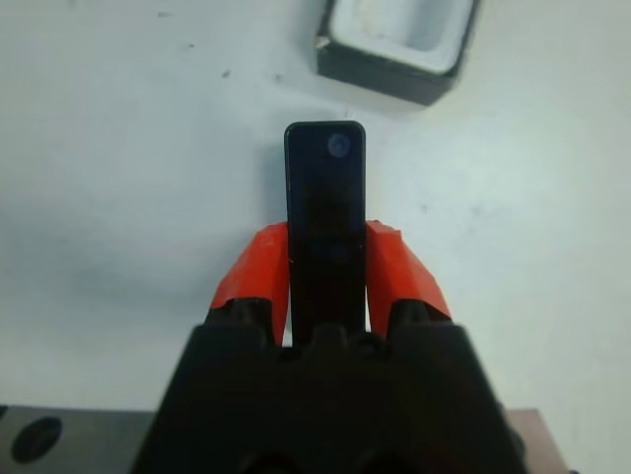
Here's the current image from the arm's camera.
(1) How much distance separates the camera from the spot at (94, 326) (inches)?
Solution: 4.7
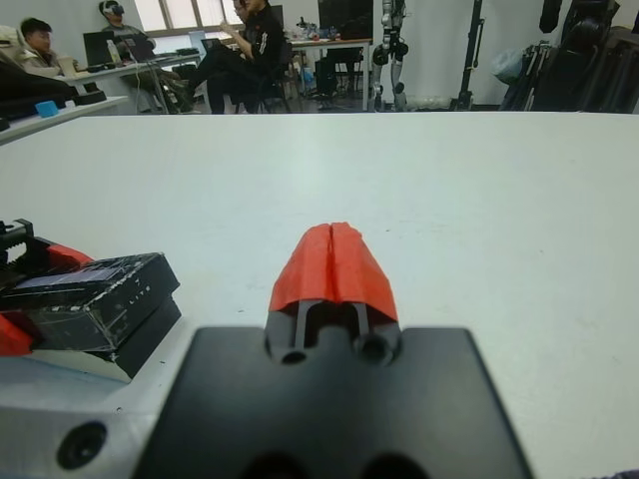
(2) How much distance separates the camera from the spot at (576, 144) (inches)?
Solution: 15.9
